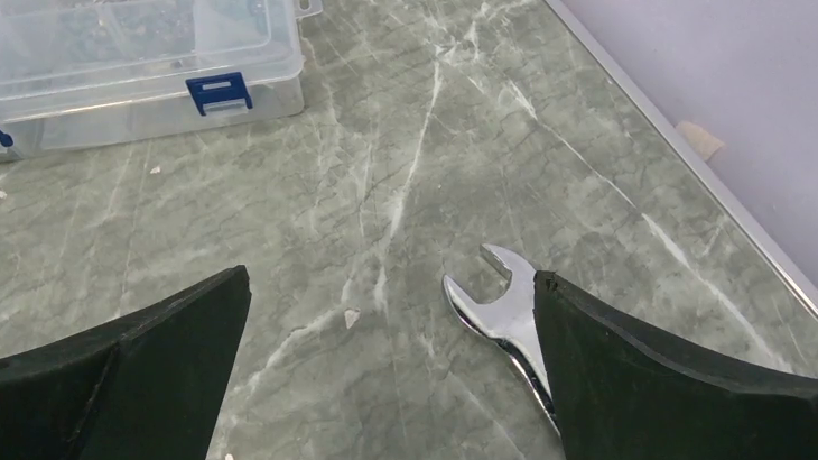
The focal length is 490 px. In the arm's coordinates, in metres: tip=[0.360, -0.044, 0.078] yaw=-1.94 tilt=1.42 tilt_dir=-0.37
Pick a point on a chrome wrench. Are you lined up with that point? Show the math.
Chrome wrench: pixel (496, 310)
Spot straight below the gripper: (394, 350)
Gap right in the image ≈ 0.045 m
Gap up in the image ≈ 0.016 m
Image right, in the arm's axes = (cos(yaw), sin(yaw)) = (cos(-1.94), sin(-1.94)) = (-0.361, -0.933)
Image up, in the arm's axes = (-sin(yaw), cos(yaw)) = (0.933, -0.361)
Move = gap right × image right + gap up × image up = 0.045 × (-0.361, -0.933) + 0.016 × (0.933, -0.361) = (-0.001, -0.048) m
Target = tip + move = (0.360, -0.044) + (-0.001, -0.048) = (0.359, -0.092) m
Distance to move = √((-0.001)² + (-0.048)²) = 0.048 m
Lined up (within 0.02 m)? 0.048 ≥ 0.02, so no
